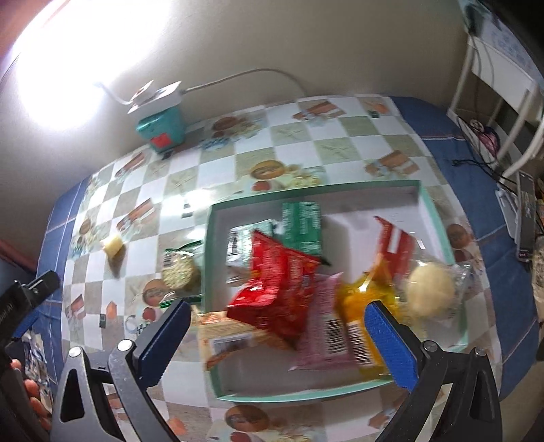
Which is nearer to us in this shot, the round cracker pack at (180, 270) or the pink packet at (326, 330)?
pink packet

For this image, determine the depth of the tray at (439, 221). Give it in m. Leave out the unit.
0.204

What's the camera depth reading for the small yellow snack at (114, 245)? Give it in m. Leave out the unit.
0.263

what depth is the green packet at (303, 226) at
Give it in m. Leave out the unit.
0.226

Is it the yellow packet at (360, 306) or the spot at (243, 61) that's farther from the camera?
spot at (243, 61)

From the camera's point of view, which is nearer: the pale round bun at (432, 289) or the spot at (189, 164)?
pale round bun at (432, 289)

